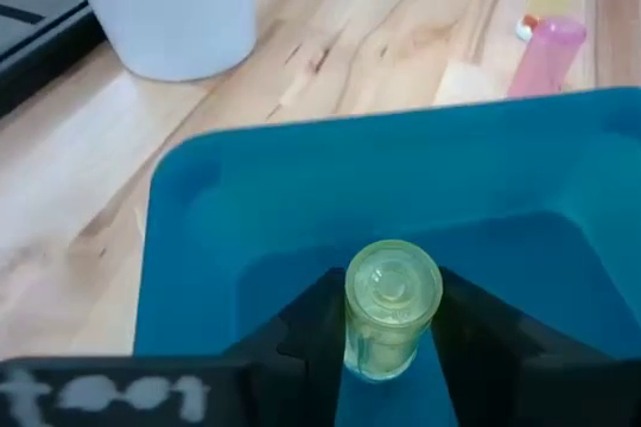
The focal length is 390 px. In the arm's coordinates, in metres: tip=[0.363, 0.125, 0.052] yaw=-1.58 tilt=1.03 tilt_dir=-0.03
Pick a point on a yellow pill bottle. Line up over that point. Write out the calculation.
Yellow pill bottle: pixel (388, 305)
Going straight down, the gripper lands at: (392, 285)
Gap right in the picture ≈ -0.003 m
Gap up in the picture ≈ -0.014 m
Picture right, in the arm's axes = (cos(yaw), sin(yaw)) = (cos(-1.58), sin(-1.58)) = (-0.009, -1.000)
Picture up, in the arm's axes = (-sin(yaw), cos(yaw)) = (1.000, -0.009)
Move = gap right × picture right + gap up × picture up = -0.003 × (-0.009, -1.000) + (-0.014) × (1.000, -0.009) = (-0.014, 0.003) m
Target = tip + move = (0.363, 0.125) + (-0.014, 0.003) = (0.349, 0.128) m
Length of the move = √((-0.014)² + 0.003²) = 0.014 m
Lined up already (within 0.02 m)? 0.014 < 0.02, so yes
